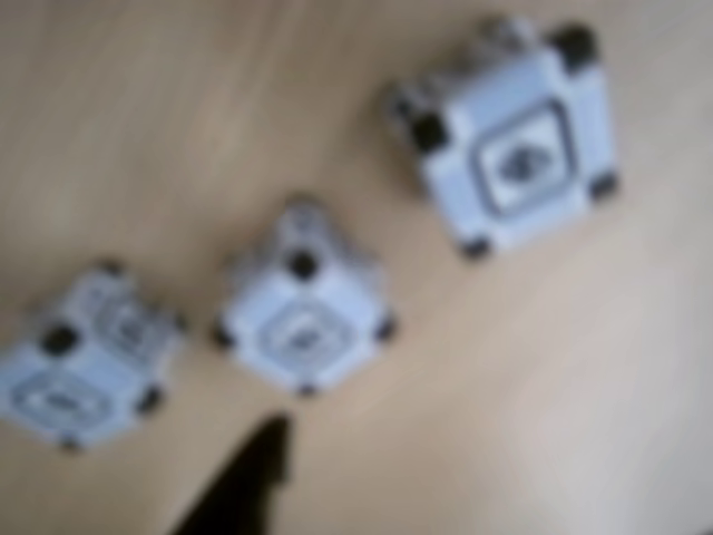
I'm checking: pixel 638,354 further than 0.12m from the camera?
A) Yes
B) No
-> A
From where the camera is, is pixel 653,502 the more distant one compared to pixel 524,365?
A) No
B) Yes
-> B
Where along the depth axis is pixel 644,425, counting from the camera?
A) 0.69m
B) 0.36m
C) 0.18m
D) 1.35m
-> C
